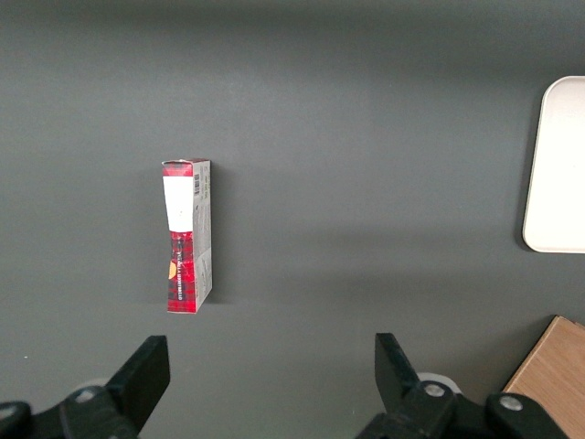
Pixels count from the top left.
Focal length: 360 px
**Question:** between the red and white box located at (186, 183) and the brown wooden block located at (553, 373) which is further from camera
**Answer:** The brown wooden block

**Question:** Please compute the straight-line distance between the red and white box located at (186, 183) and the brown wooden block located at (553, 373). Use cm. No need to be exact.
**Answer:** Around 60cm

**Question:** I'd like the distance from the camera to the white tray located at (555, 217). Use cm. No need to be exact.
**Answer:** Around 54cm

